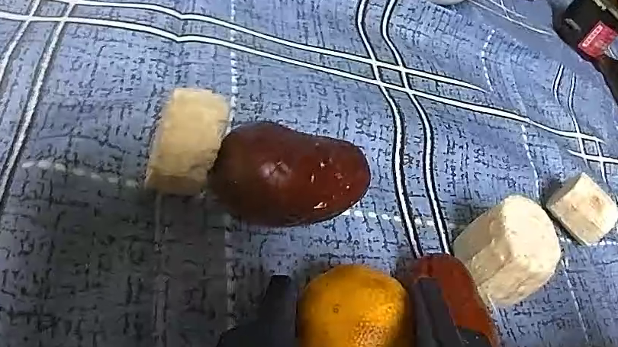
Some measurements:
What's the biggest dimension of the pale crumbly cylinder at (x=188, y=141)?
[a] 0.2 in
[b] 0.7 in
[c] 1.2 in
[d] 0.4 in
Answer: [c] 1.2 in
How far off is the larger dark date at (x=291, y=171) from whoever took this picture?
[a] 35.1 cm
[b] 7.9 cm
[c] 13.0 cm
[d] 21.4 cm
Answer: [c] 13.0 cm
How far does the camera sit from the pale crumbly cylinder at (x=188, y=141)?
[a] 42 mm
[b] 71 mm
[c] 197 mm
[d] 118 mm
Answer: [d] 118 mm
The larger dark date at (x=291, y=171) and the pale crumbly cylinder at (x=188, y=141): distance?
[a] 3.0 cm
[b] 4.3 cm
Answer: [a] 3.0 cm
